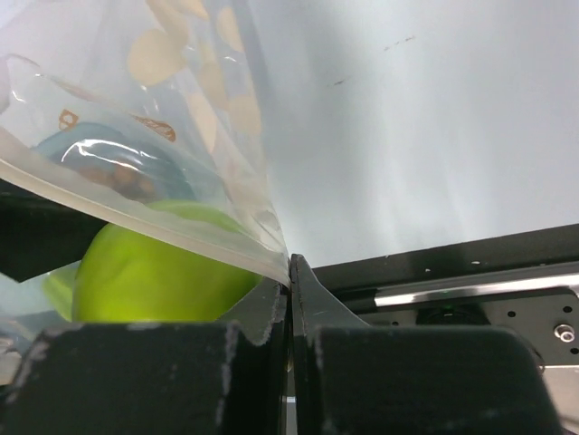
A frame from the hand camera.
Give me the direct distance from the point at (347, 235) to the point at (550, 312).
A) 18.4 centimeters
B) 3.0 centimeters
C) 10.0 centimeters
D) 5.5 centimeters
Answer: A)
I'm trying to tell which is farther from the camera, the point at (411, 371) or the point at (264, 45).
A) the point at (264, 45)
B) the point at (411, 371)
Answer: A)
how far is the point at (486, 150) from the point at (264, 45) in real life
A) 11.1 centimeters
B) 20.7 centimeters
C) 72.5 centimeters
D) 38.8 centimeters
Answer: B)
From this vantage point, how far off is the point at (293, 55)?
A) 30.6 centimeters
B) 7.4 centimeters
C) 19.1 centimeters
D) 11.9 centimeters
Answer: A)
Estimate, in the real 3D scene, the distance from the point at (411, 371) to the point at (564, 381).
A) 17.7 centimeters
B) 3.7 centimeters
C) 8.1 centimeters
D) 38.8 centimeters
Answer: D)
Check if the point at (486, 150) is closer to camera than the point at (347, 235).
A) Yes
B) No
Answer: A)
